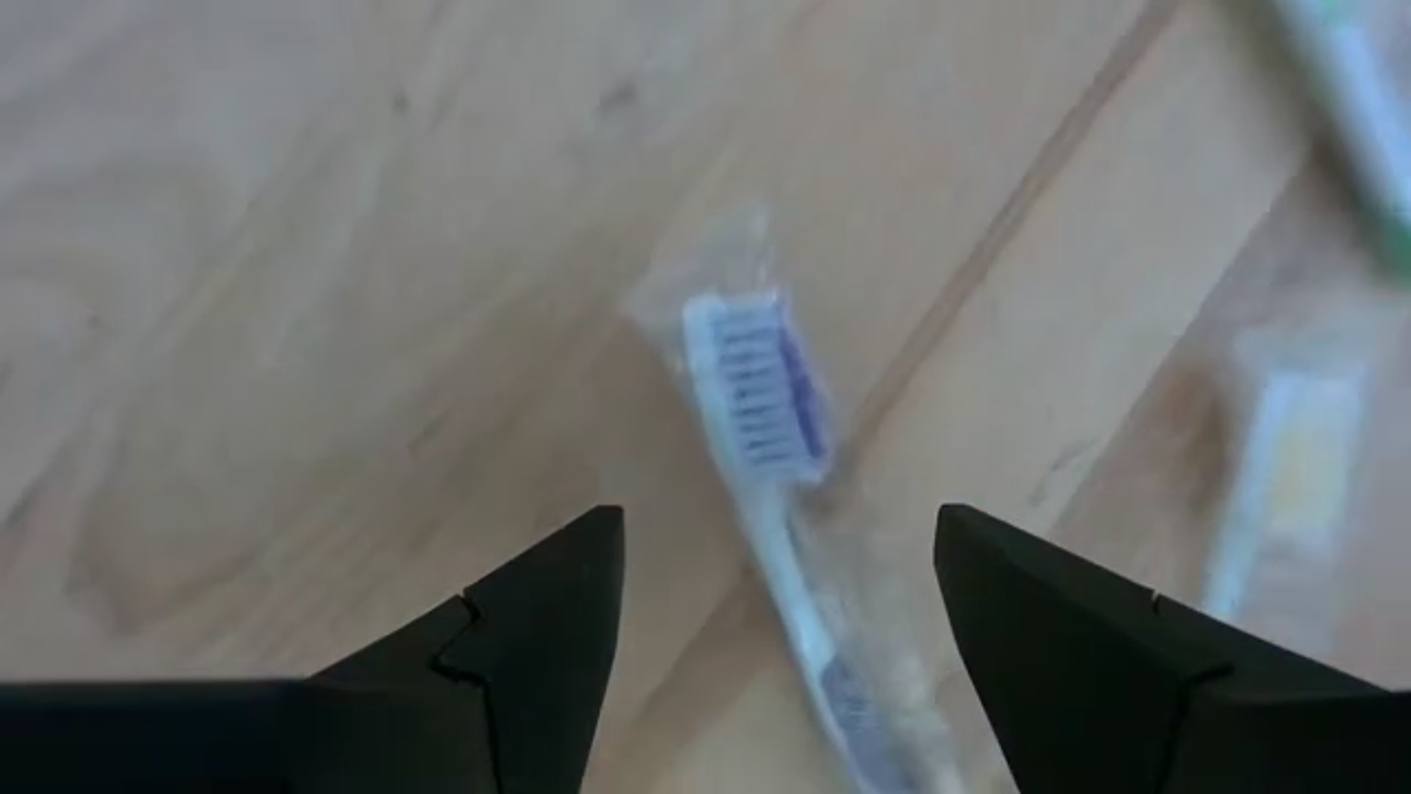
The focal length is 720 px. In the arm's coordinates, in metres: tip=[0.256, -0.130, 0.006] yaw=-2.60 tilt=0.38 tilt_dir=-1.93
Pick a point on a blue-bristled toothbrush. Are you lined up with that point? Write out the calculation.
Blue-bristled toothbrush: pixel (752, 378)
Where the gripper would land: (756, 513)
Gap right in the image ≈ -0.003 m
Gap up in the image ≈ 0.023 m
Image right, in the arm's axes = (cos(yaw), sin(yaw)) = (cos(-2.60), sin(-2.60)) = (-0.857, -0.516)
Image up, in the arm's axes = (-sin(yaw), cos(yaw)) = (0.516, -0.857)
Move = gap right × image right + gap up × image up = -0.003 × (-0.857, -0.516) + 0.023 × (0.516, -0.857) = (0.014, -0.018) m
Target = tip + move = (0.256, -0.130) + (0.014, -0.018) = (0.270, -0.148) m
Distance to move = √(0.014² + (-0.018)²) = 0.023 m
Lined up (within 0.02 m)? 0.023 ≥ 0.02, so no
